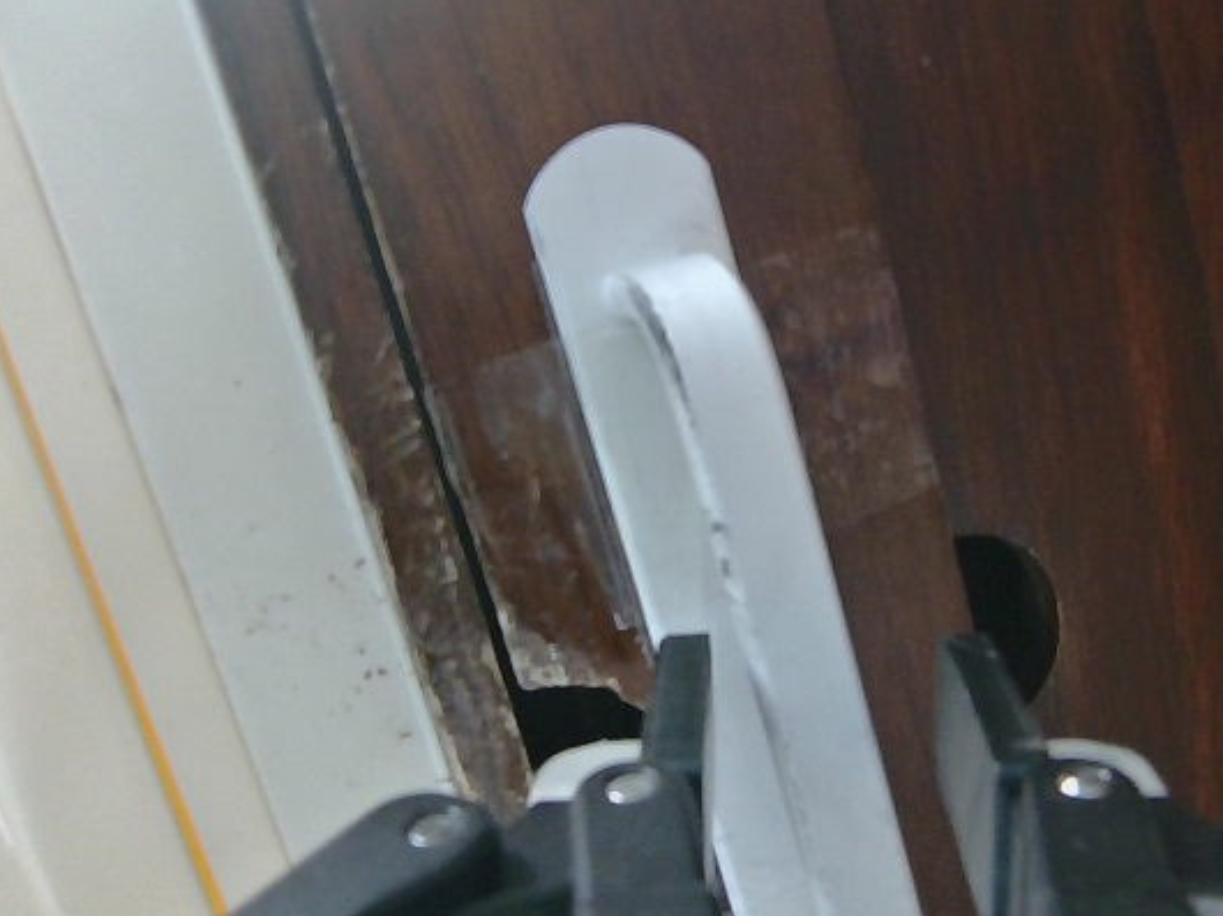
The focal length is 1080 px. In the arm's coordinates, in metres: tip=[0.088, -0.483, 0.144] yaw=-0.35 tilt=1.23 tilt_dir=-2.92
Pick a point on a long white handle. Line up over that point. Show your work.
Long white handle: at (755, 557)
Where the gripper would land: (826, 674)
Offset right in the image ≈ -0.006 m
Offset up in the image ≈ 0.023 m
Image right, in the arm's axes = (cos(yaw), sin(yaw)) = (cos(-0.35), sin(-0.35)) = (0.939, -0.343)
Image up, in the arm's axes = (-sin(yaw), cos(yaw)) = (0.343, 0.939)
Move = offset right × image right + offset up × image up = -0.006 × (0.939, -0.343) + 0.023 × (0.343, 0.939) = (0.002, 0.024) m
Goal = tip + move = (0.088, -0.483) + (0.002, 0.024) = (0.090, -0.459) m
Length of the move = √(0.002² + 0.024²) = 0.024 m
Lined up before moving (within 0.02 m)? 0.024 ≥ 0.02, so no
